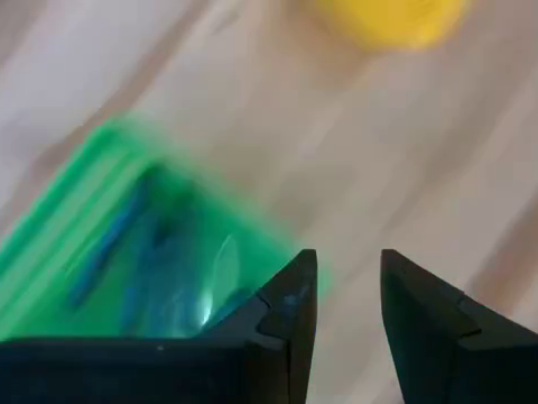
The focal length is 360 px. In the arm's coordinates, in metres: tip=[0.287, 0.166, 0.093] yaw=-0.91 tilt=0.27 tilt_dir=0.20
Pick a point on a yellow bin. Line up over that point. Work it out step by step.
Yellow bin: at (364, 18)
Spot straight below the gripper: (314, 218)
Gap right in the picture ≈ 0.025 m
Gap up in the picture ≈ 0.107 m
Picture right, in the arm's axes = (cos(yaw), sin(yaw)) = (cos(-0.91), sin(-0.91)) = (0.614, -0.790)
Picture up, in the arm's axes = (-sin(yaw), cos(yaw)) = (0.790, 0.614)
Move = gap right × picture right + gap up × picture up = 0.025 × (0.614, -0.790) + 0.107 × (0.790, 0.614) = (0.100, 0.046) m
Target = tip + move = (0.287, 0.166) + (0.100, 0.046) = (0.387, 0.212) m
Length of the move = √(0.100² + 0.046²) = 0.110 m
Lined up before moving (within 0.02 m)? 0.110 ≥ 0.02, so no
